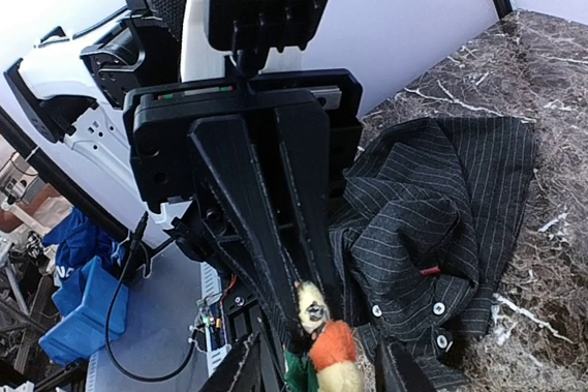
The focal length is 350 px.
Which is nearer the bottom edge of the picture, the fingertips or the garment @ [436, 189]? The fingertips are nearer the bottom of the picture than the garment @ [436, 189].
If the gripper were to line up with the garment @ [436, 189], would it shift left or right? Right.
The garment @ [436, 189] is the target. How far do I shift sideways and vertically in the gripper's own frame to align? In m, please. Move the gripper 0.137 m right and 0.106 m down.
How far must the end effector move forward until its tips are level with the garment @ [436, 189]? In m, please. I'd say 0.290 m.
